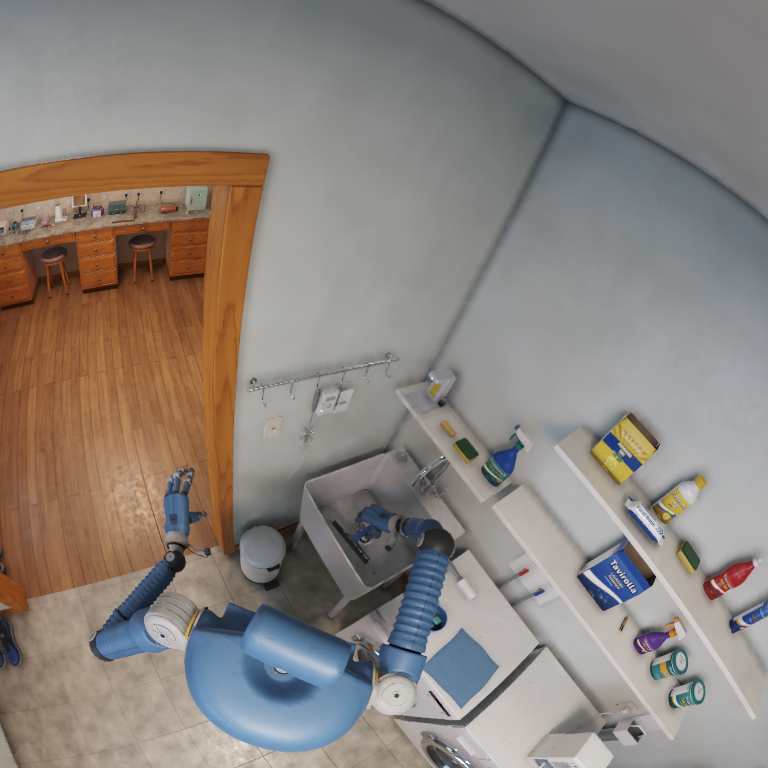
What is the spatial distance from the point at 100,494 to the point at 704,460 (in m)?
3.063

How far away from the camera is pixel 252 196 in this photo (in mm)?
686

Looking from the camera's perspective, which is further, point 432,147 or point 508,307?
point 508,307

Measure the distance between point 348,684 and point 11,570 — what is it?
2316 mm

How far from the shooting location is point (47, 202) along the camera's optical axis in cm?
240.3

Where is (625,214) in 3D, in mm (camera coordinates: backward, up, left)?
(-891, 513, -731)

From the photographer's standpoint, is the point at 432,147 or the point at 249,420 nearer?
the point at 432,147

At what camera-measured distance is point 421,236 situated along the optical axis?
1.071m

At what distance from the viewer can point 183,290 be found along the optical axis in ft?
11.843

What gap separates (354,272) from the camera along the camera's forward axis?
103.6cm

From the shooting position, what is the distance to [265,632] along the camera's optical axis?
1.827 ft

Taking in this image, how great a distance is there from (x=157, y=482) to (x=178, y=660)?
1.171 metres

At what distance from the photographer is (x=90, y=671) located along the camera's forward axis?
1.142m

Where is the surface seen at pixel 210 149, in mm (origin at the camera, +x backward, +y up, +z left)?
(-568, 450, 333)

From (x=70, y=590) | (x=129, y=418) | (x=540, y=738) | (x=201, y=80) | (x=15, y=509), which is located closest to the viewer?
(x=201, y=80)

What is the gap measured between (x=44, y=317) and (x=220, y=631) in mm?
3821

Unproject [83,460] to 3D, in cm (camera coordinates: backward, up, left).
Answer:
(-198.8, -53.3, 209.3)

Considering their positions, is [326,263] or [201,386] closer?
[326,263]

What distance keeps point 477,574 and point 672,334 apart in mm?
1302

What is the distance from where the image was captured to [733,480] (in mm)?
744

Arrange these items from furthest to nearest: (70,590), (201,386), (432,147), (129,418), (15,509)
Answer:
(201,386), (129,418), (15,509), (70,590), (432,147)

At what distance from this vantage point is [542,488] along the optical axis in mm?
1336

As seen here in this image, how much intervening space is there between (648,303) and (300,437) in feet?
4.227
